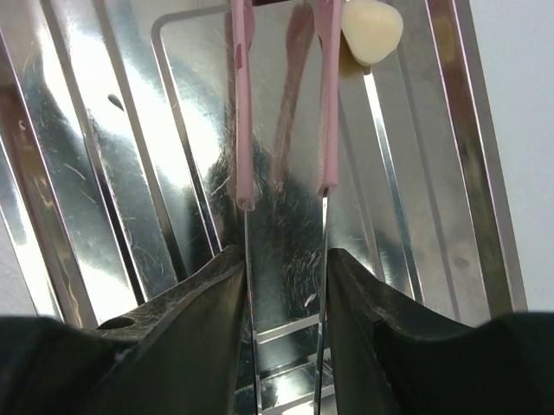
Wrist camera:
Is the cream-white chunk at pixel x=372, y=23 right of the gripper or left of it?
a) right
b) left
a
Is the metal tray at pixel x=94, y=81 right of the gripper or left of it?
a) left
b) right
a
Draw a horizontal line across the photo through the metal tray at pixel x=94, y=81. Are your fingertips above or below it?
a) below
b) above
a
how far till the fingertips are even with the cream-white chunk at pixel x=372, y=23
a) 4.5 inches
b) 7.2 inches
a
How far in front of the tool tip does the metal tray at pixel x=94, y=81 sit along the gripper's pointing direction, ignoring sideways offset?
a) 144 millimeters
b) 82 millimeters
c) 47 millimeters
b
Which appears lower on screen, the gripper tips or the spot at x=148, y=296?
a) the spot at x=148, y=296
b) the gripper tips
a
